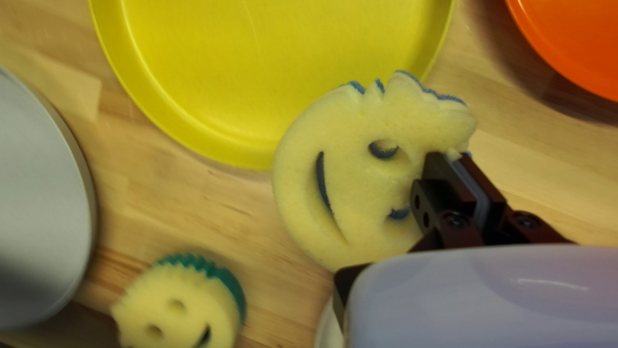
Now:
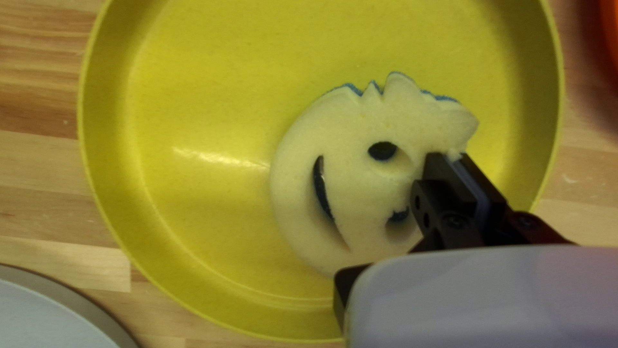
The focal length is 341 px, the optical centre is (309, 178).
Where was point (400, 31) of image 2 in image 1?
out of view
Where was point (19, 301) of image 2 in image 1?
[9, 106]
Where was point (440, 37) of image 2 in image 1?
out of view
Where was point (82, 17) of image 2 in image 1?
out of view
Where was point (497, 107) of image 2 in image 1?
[408, 20]
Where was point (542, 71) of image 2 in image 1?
out of view
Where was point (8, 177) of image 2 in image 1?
[31, 0]
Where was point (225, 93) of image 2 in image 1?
out of view
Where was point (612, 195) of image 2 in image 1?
[502, 127]
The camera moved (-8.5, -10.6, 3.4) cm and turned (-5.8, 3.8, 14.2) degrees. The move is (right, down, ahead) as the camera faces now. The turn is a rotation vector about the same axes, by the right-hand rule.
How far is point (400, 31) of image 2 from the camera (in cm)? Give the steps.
Match in image 1: out of view, so can't triangulate
Estimated depth ≈ 18.1 cm
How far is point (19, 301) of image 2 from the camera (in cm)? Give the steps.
Match in image 1: (9, 106)
Lens distortion: small
With the camera's turn undone = (9, 106) rotated by (5.8, -3.8, -14.2) degrees = (-53, 149)
Disparity in y = 149 - 301 = -152 px
Pixels from centre = 149 - 178 = -29 px
Depth = (focal length * move down - pixels from centre * move ahead) / disparity = (341 * (-10.6) - (-29) * 3.4) / (-152) = (-3614.6 - (-98.6)) / (-152) = -3516 / (-152) = 23.1 cm
